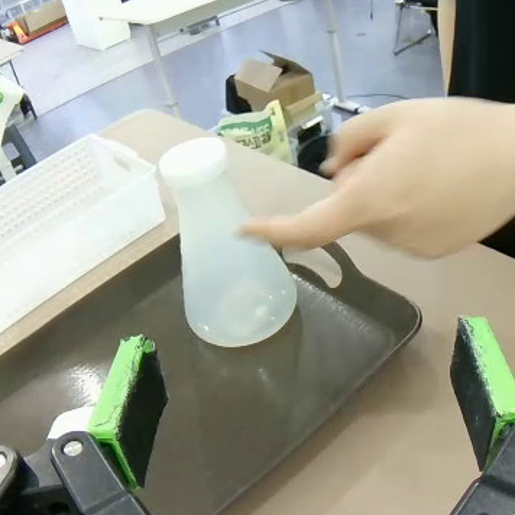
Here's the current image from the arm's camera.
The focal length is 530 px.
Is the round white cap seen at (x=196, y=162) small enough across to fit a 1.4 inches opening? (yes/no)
no

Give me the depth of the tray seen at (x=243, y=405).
15.6 inches

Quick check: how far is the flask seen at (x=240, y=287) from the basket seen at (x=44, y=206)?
16.9 inches

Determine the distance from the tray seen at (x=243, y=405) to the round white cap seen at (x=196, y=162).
7.6 inches

